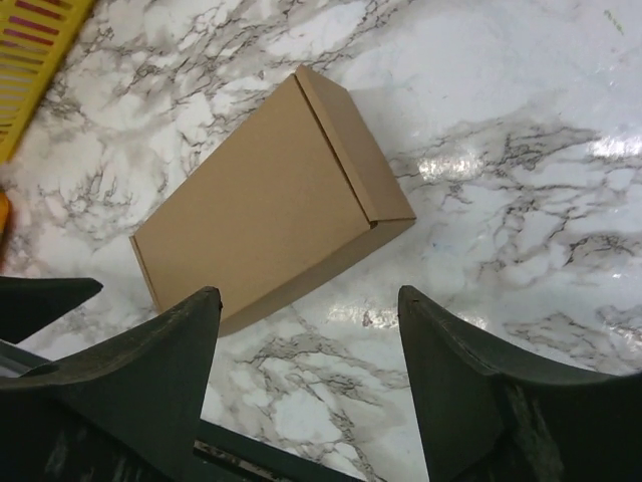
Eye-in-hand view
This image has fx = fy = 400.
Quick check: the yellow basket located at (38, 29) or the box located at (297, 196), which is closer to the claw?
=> The box is nearer.
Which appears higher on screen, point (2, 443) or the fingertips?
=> In the picture, the fingertips appear higher than point (2, 443).
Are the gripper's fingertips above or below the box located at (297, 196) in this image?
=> In the image, the gripper's fingertips are below the box located at (297, 196).
